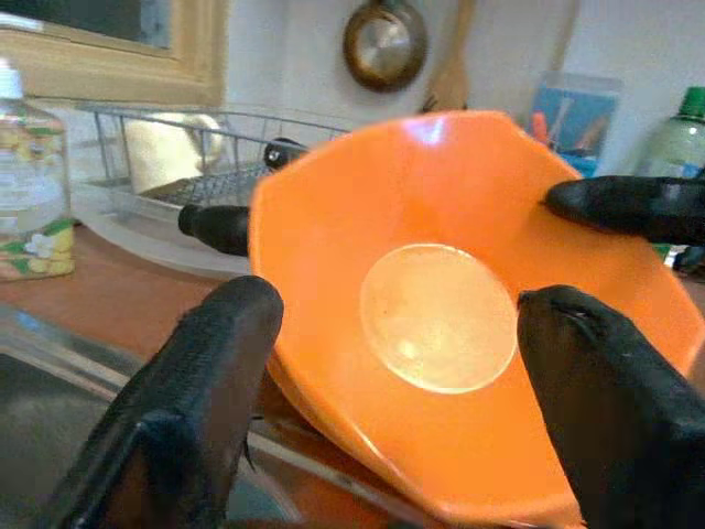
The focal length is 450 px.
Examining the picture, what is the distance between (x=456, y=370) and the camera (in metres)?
0.23

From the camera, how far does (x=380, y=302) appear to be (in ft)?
0.79

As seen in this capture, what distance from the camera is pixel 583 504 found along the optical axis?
0.07 m

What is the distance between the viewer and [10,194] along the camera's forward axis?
317 millimetres

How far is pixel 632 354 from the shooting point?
6.8 centimetres

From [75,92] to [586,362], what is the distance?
57.0 centimetres

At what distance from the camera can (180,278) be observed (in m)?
0.39

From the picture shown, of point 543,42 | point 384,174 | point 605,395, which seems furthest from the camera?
point 543,42

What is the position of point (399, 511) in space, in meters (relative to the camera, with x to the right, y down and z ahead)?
(0.019, 0.109, 0.195)

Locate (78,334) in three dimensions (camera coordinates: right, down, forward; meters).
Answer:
(-0.180, 0.045, 0.288)

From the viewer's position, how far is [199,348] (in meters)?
0.07

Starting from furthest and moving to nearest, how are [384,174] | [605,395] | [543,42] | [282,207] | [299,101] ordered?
[299,101] > [543,42] > [384,174] > [282,207] > [605,395]

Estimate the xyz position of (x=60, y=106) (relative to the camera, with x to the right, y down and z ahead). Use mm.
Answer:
(-310, -166, 462)

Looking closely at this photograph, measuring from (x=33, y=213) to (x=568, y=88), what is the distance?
25.23 inches

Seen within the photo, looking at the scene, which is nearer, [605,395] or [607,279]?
[605,395]

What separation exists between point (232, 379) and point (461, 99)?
69.9 centimetres

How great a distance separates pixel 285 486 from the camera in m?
0.20

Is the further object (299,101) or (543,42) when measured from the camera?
(299,101)

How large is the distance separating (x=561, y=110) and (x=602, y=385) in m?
0.65

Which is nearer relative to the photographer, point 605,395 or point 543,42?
point 605,395

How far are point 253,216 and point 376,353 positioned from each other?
0.09 m

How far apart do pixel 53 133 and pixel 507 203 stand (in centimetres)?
32.7

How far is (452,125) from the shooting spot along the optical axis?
25.4 cm
